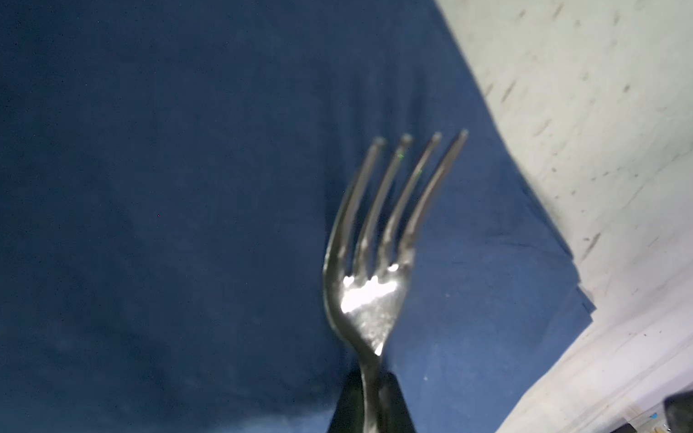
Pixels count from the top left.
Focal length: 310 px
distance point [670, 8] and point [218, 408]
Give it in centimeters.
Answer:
14.3 cm.
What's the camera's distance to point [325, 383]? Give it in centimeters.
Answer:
8.7 cm.
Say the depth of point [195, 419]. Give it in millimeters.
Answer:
78 mm.
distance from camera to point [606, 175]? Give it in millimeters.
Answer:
91 mm.
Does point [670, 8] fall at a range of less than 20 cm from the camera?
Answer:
Yes.
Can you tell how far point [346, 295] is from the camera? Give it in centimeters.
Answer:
7.4 cm.
